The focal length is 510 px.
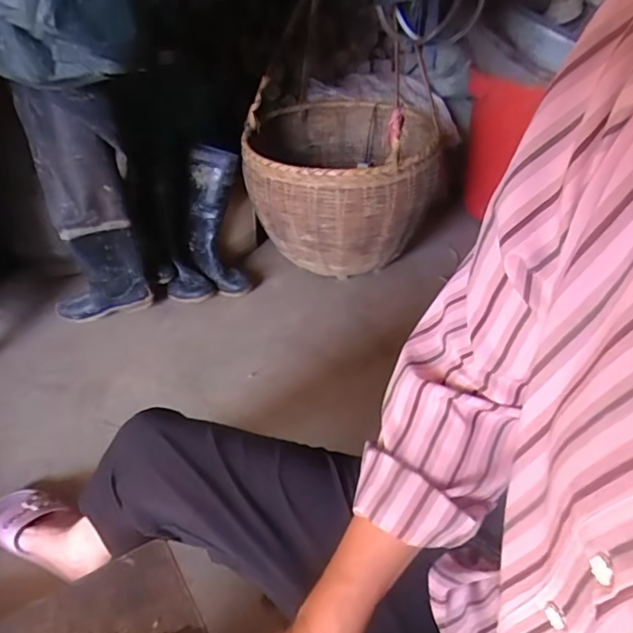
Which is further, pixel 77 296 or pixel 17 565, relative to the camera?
pixel 77 296

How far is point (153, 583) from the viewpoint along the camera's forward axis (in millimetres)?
510

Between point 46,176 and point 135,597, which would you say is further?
point 46,176

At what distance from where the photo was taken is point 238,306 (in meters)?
1.441

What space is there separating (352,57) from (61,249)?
1.364 metres

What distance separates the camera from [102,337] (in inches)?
51.85

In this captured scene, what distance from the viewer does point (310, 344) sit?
1.325 metres

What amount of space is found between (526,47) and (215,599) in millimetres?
2186

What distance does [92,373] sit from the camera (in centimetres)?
121.5

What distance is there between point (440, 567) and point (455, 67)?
2.025 m

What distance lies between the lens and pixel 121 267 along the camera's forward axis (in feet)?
4.283

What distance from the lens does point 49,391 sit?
116.7cm

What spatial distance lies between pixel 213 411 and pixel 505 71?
1.494m

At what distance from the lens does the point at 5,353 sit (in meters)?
1.282

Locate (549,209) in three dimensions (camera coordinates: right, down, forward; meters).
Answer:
(0.119, -0.055, 0.261)

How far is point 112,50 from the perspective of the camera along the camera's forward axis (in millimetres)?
796

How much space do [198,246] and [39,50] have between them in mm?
659

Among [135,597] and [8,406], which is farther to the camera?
[8,406]

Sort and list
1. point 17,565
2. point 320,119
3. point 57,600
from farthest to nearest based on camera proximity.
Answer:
point 320,119 > point 17,565 > point 57,600

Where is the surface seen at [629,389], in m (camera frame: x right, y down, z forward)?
(0.120, 0.028, 0.196)

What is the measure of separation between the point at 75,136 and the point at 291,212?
51.8 cm

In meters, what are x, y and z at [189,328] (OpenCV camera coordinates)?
(-0.341, 0.032, 1.368)

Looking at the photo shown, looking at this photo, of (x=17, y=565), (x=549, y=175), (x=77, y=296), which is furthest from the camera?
(x=77, y=296)
